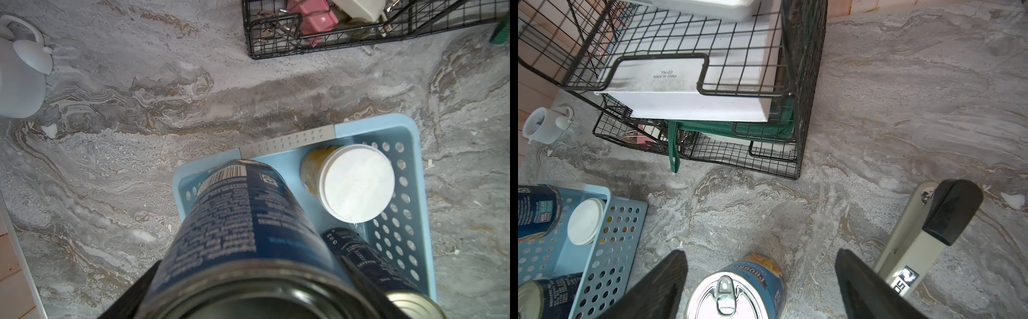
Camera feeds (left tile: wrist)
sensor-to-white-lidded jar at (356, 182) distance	15 centimetres
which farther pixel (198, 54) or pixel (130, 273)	pixel (130, 273)
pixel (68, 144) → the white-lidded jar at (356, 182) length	34 centimetres
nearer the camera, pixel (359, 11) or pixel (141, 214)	pixel (359, 11)
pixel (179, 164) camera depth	23 centimetres
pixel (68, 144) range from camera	24 centimetres
